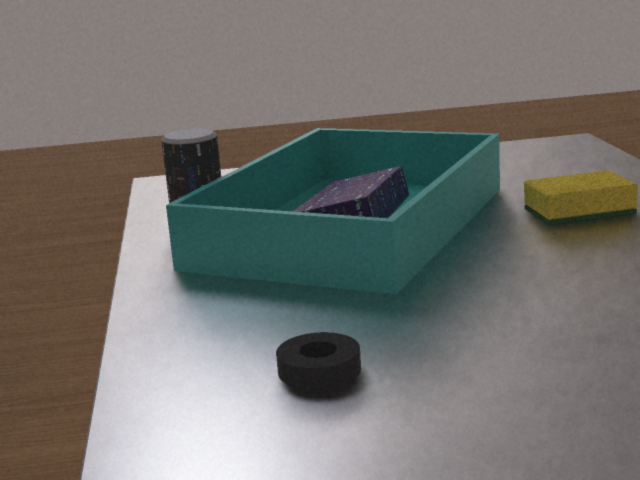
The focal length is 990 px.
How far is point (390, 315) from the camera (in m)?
0.920
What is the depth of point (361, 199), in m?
1.015
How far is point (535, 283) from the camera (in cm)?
97.1
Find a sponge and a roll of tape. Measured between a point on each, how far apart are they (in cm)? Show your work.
Sponge: pixel (580, 197), depth ≈ 113.6 cm
Roll of tape: pixel (318, 360), depth ≈ 79.4 cm
Difference in the image plane ≈ 33.5 cm
Depth difference = 113.6 - 79.4 = 34.2 cm
Total distance = sqrt(difference in the image plane^2 + depth difference^2) = sqrt(33.5^2 + 34.2^2) = 47.9 cm
